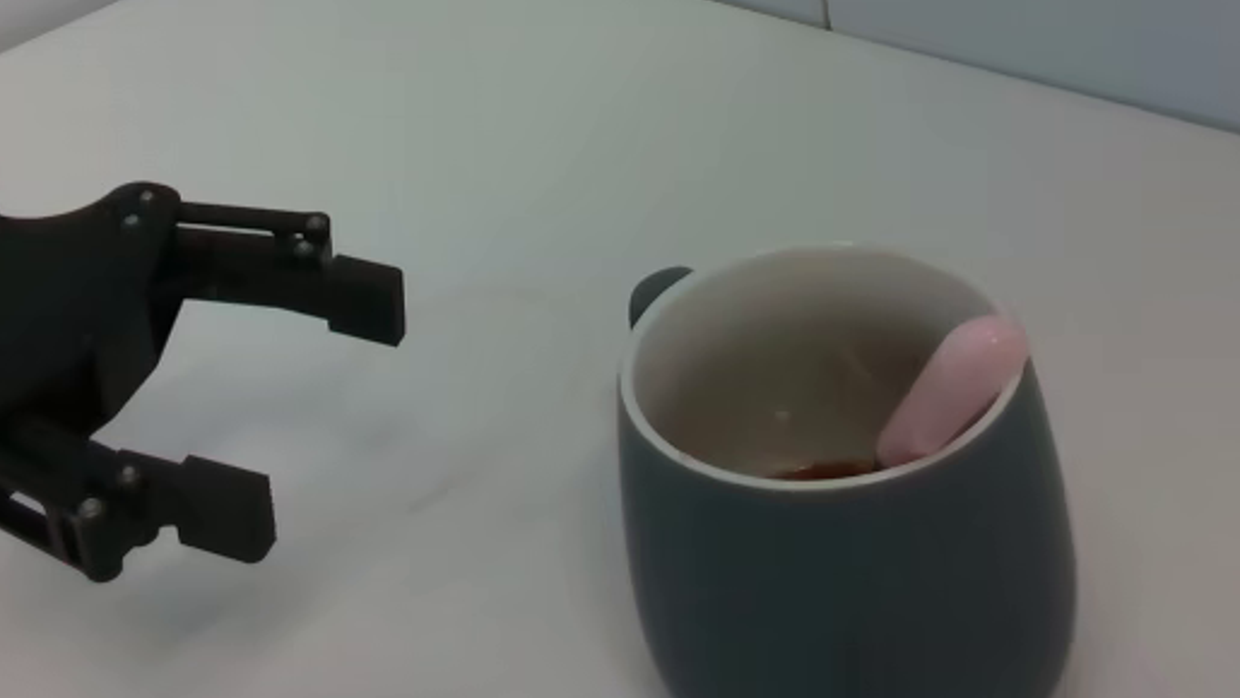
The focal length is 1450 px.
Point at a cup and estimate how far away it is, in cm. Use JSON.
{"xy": [853, 525], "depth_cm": 25.9}
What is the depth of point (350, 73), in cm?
66.0
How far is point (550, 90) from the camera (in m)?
0.60
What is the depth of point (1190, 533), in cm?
34.1
